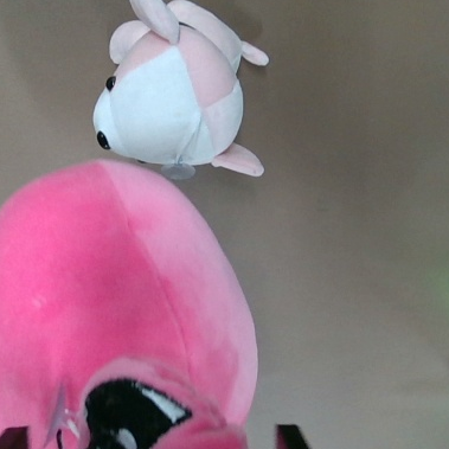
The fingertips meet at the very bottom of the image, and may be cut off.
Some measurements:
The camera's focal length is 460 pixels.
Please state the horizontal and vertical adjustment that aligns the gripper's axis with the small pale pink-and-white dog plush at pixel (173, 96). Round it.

1 cm to the right, then 16 cm up

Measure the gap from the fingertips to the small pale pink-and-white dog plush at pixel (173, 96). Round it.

24 cm

